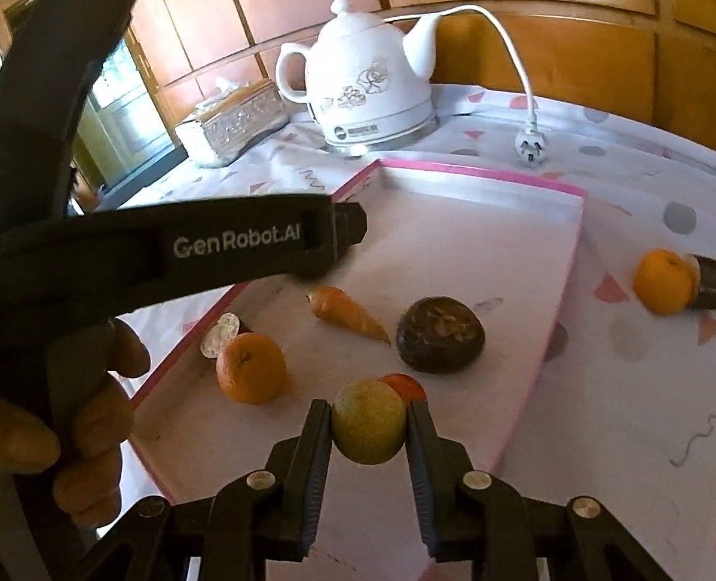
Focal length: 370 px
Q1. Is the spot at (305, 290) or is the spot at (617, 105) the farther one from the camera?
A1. spot at (617, 105)

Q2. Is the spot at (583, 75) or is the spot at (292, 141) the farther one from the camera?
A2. spot at (292, 141)

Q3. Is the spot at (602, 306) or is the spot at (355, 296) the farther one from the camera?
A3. spot at (355, 296)

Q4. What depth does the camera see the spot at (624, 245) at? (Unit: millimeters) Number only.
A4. 212

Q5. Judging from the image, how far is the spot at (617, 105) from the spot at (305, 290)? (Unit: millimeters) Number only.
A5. 408

